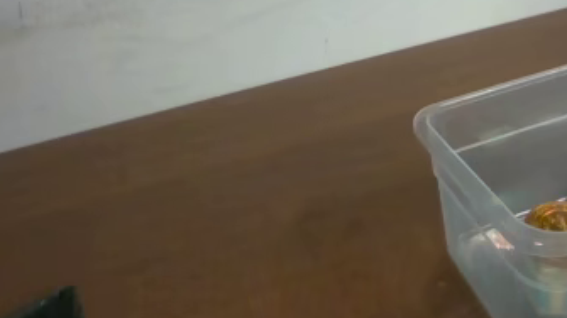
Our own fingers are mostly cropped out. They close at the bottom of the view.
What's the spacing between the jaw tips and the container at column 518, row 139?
roughly 28.3 centimeters
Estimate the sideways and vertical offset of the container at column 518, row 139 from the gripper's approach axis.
10.5 centimeters right, then 9.7 centimeters down
